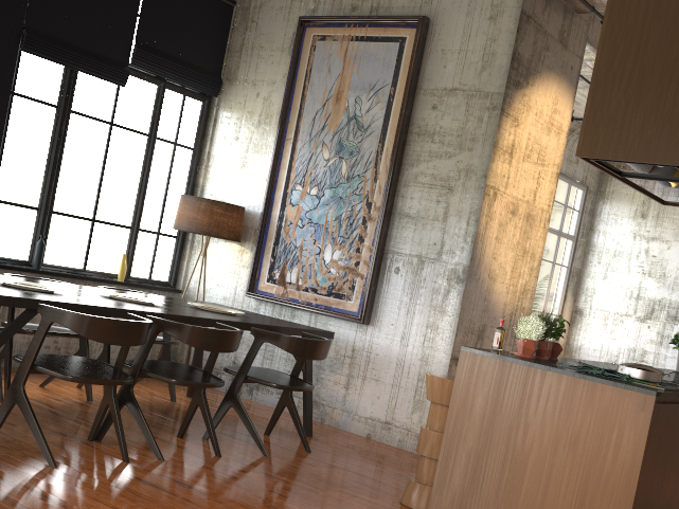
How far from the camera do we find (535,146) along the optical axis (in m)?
9.52

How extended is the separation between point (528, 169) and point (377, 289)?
6.34 feet

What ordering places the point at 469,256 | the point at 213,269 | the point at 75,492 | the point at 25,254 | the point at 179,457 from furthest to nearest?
the point at 213,269, the point at 25,254, the point at 469,256, the point at 179,457, the point at 75,492

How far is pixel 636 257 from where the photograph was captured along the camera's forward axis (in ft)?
63.2

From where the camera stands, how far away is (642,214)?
1931 cm

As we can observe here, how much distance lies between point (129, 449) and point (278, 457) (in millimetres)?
1256

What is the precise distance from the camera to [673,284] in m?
18.7

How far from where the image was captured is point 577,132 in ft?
60.6

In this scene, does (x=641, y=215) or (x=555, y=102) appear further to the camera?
(x=641, y=215)

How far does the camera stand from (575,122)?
18.0 metres

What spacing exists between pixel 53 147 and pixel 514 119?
457cm

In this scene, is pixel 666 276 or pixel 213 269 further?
pixel 666 276

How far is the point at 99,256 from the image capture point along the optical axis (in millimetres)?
10194

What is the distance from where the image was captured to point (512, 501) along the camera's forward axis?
17.8ft

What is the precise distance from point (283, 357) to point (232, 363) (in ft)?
2.42

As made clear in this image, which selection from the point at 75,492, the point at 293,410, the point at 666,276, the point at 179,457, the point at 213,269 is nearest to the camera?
the point at 75,492

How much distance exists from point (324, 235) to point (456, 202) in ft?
5.07

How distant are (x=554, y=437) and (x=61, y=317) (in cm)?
315

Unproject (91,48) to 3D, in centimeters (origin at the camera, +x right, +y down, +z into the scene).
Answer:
(-249, -207, 968)

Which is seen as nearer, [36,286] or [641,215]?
[36,286]

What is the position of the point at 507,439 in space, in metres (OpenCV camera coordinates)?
(1.00, 1.10, 5.51)

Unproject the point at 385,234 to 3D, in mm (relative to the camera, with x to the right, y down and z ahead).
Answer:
(456, -197, 9385)

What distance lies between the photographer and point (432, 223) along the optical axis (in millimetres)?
9138
